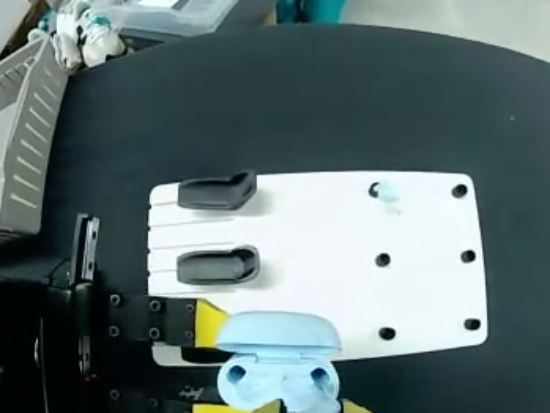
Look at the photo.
Say the depth of the spot at [445, 87]. Give it in mm. No need to be exact. 316 millimeters.
Determine the distance from the case near [276, 350] to the board near [426, 267]. Give it in mm. No need to be exact. 197 millimeters.
The board near [426, 267] farther than the case near [276, 350] by in mm? No need to be exact. 150 millimeters.
Less than 700 millimeters from the camera: is that where the spot at [172, 48] is? True or false? True.
For this image, is the spot at [139, 115] less than 700 millimeters away from the camera? True or false? True.
